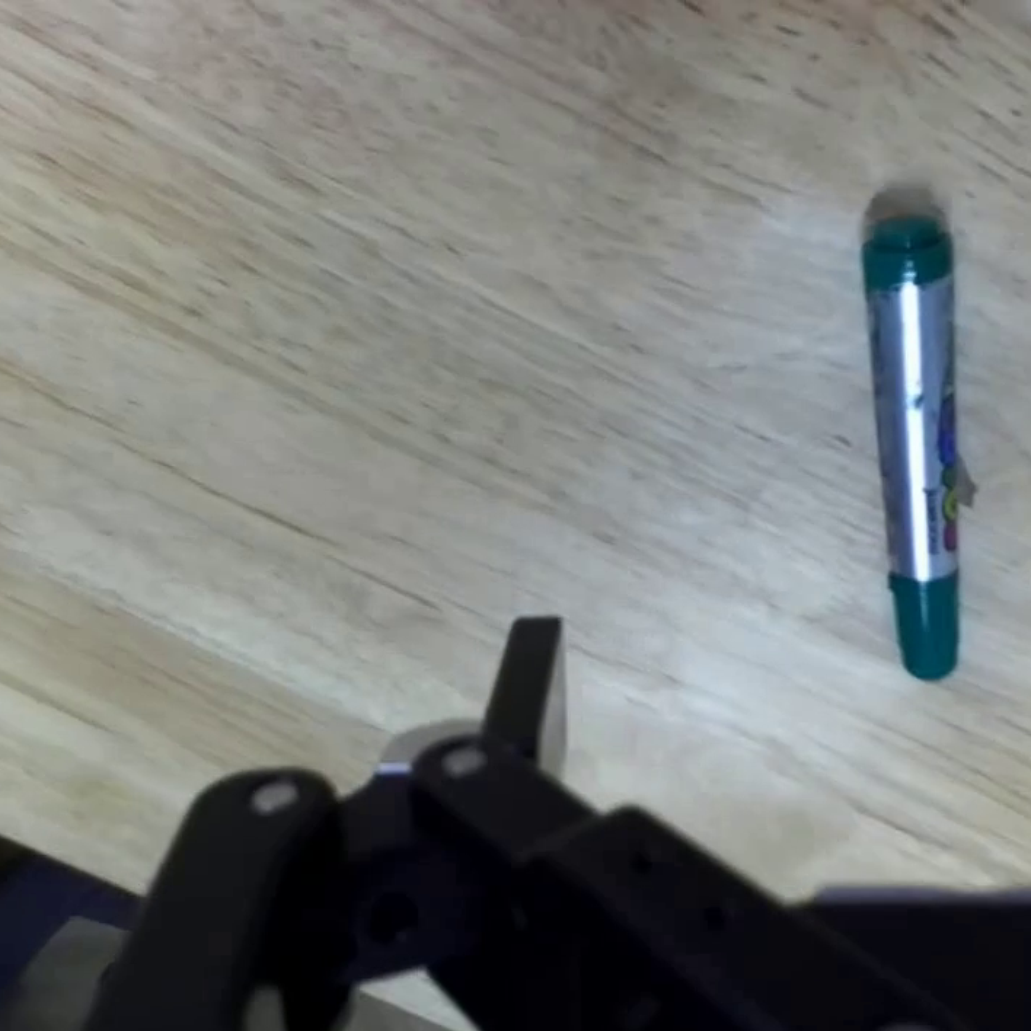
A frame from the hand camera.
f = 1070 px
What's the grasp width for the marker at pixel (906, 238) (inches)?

I'd put it at 0.7 inches.

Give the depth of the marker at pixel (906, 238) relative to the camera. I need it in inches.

About 9.0 inches.

